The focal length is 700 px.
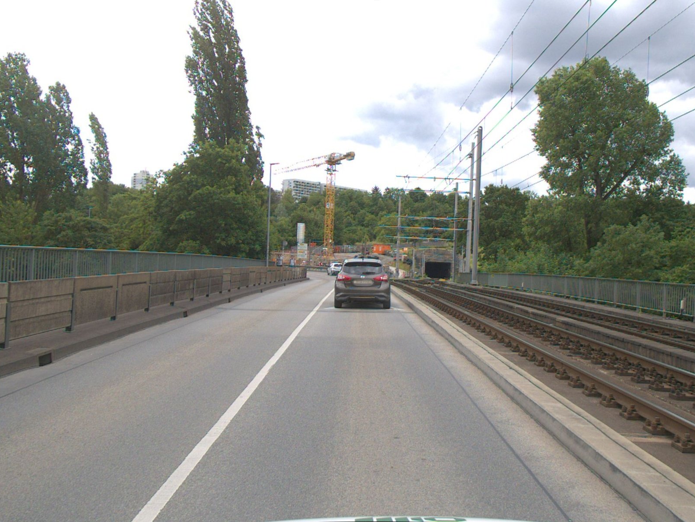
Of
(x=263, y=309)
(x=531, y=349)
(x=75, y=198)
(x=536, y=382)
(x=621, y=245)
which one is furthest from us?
(x=75, y=198)

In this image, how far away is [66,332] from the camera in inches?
451

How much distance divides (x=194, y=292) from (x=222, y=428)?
13.8 metres

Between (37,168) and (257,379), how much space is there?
2599 inches

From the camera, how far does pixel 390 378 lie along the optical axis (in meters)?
8.96

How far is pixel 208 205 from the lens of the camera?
2105 inches

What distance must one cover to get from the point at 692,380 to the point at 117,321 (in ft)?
32.2

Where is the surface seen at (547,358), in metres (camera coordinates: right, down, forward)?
(3.10, 1.43, 10.73)

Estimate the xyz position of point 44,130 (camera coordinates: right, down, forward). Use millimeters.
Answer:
(-28869, -11802, 67848)

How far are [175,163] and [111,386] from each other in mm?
49442

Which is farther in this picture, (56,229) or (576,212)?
(576,212)

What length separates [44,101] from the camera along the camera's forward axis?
244ft

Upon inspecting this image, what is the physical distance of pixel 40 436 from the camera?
5956 millimetres

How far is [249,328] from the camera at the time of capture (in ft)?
48.7

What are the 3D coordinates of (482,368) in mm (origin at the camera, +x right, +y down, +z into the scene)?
(1913, 1454, 9896)

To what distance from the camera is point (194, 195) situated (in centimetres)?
5320

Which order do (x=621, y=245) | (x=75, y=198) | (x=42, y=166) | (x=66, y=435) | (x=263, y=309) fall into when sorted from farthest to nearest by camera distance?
(x=75, y=198)
(x=42, y=166)
(x=621, y=245)
(x=263, y=309)
(x=66, y=435)

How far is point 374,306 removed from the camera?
72.2 ft

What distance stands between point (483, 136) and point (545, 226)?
86.2 feet

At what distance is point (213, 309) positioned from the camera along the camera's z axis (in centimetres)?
1949

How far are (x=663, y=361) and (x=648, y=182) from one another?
7357 cm

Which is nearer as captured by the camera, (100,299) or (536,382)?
(536,382)

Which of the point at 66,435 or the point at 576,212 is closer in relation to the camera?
the point at 66,435
